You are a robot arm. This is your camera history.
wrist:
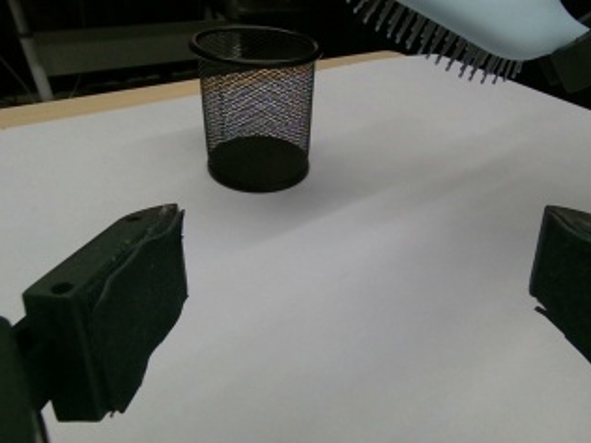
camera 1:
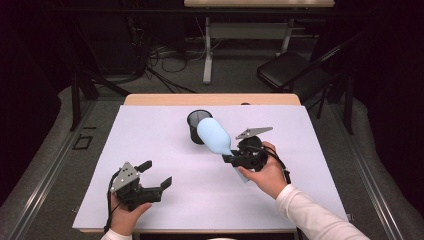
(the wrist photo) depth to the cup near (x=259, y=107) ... 268 mm.
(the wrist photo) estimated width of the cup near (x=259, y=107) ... 77 mm.
